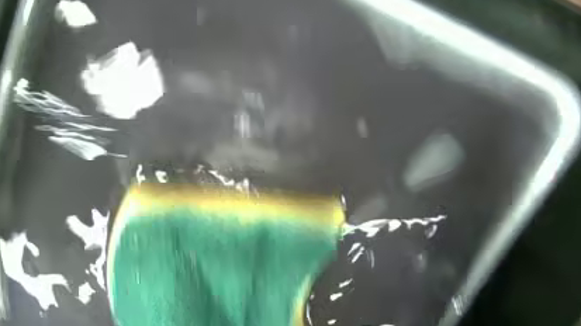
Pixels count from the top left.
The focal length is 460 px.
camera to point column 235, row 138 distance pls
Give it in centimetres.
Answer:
14.1 cm
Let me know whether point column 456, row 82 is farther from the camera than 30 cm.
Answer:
no
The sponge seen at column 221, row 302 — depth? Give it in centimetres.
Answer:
13.2 cm
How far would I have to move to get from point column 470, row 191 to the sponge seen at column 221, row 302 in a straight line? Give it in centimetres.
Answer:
8.9 cm
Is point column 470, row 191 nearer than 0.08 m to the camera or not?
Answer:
no
